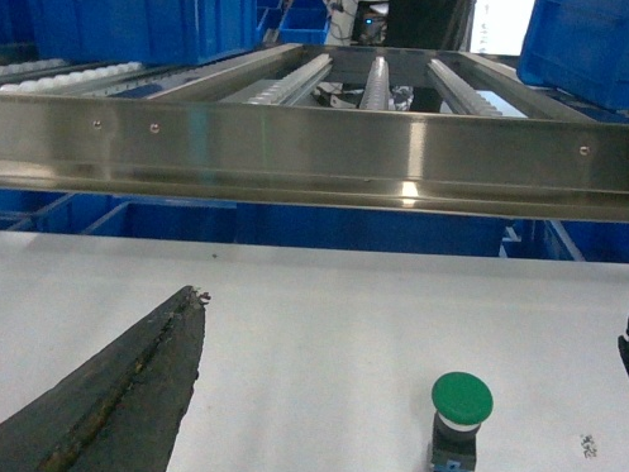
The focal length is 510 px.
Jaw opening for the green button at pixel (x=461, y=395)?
37 mm

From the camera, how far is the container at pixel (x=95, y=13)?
930 mm

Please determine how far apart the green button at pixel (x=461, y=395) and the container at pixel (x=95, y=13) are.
948 mm

